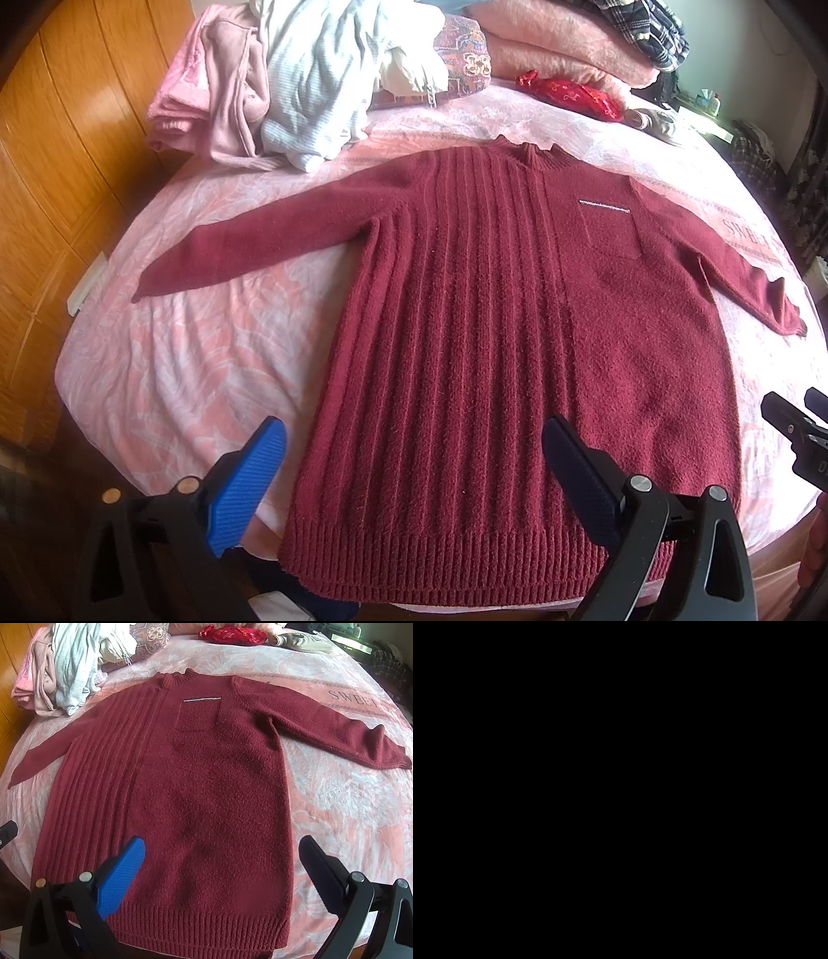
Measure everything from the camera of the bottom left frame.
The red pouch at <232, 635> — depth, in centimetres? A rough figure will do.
56
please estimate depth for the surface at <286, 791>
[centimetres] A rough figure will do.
25
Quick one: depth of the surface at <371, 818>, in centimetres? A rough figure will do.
22
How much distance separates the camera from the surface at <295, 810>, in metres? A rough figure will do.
0.25
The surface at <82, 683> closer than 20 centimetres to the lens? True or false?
False.
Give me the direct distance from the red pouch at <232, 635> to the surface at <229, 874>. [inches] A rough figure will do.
32
